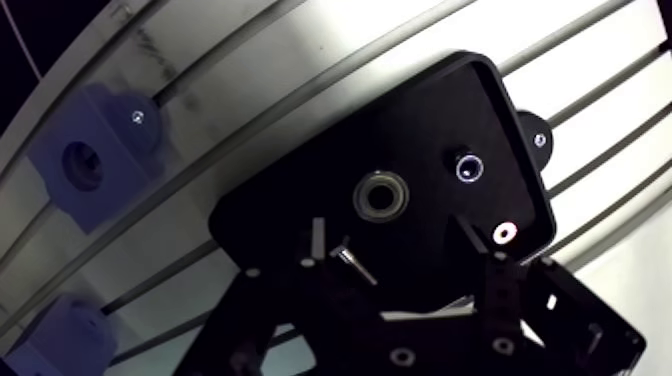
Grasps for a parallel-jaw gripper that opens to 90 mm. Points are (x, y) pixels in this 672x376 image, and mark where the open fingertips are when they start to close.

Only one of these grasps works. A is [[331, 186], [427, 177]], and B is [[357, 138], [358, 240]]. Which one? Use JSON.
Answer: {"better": "A", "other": "blocked"}

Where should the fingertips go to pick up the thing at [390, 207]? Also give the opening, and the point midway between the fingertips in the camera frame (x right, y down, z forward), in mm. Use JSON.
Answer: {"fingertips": [[337, 203], [422, 180]], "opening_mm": 55, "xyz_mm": [36, 0, 237]}

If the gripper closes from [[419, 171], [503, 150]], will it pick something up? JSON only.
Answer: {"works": true}

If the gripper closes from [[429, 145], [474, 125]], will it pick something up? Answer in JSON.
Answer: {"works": false, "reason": "misses"}

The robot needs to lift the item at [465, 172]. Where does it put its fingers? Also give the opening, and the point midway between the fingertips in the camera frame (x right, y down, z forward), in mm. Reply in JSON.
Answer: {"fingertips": [[441, 184], [486, 141]], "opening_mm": 40, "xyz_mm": [88, -18, 227]}

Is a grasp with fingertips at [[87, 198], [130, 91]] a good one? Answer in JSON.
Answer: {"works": false, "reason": "too_narrow"}

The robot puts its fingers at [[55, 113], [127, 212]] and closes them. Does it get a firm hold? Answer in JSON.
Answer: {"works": true}

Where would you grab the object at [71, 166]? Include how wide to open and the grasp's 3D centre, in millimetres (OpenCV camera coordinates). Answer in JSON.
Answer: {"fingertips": [[70, 96], [144, 201]], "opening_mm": 90, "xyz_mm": [-144, -29, 227]}

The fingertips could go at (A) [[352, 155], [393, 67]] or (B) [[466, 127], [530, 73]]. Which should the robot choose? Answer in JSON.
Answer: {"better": "B", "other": "slips"}

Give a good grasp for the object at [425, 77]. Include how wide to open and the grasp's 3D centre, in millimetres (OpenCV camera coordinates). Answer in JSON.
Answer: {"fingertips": [[346, 70], [396, 152]], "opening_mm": 57, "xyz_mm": [29, -46, 217]}

